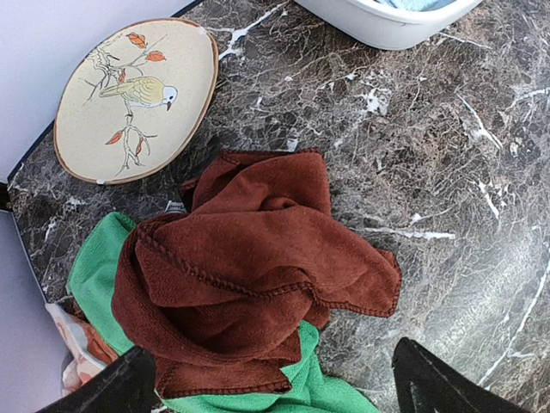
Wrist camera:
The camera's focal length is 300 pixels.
<question>Is the rust towel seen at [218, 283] left or right of the robot hand? Answer in a sentence.</question>
<answer>That's left.</answer>
<question>Lateral shift needed to align the end effector with the white tub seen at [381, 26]? Tell me briefly.</question>
<answer>Looks like 93 millimeters right.</answer>
<question>Vertical misalignment, gripper frame, to the white tub: how much and which way? Tell me briefly.</question>
<answer>Looks like 144 millimeters up.</answer>
